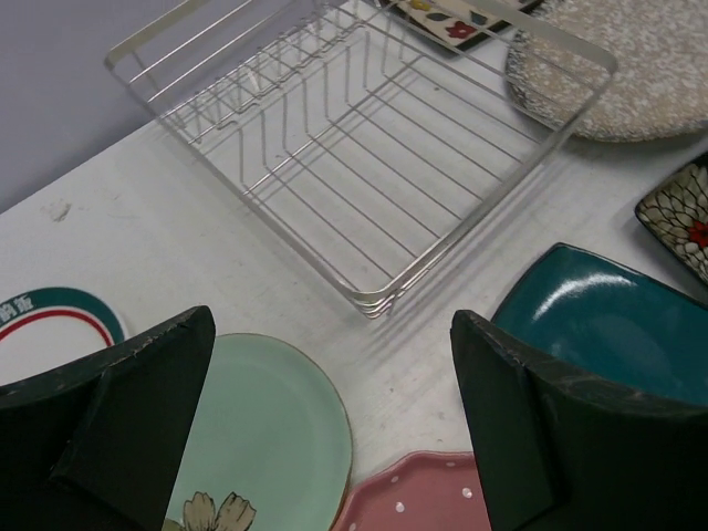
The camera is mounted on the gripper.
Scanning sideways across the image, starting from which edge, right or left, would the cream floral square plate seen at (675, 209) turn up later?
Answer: left
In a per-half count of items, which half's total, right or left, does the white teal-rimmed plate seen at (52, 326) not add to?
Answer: right
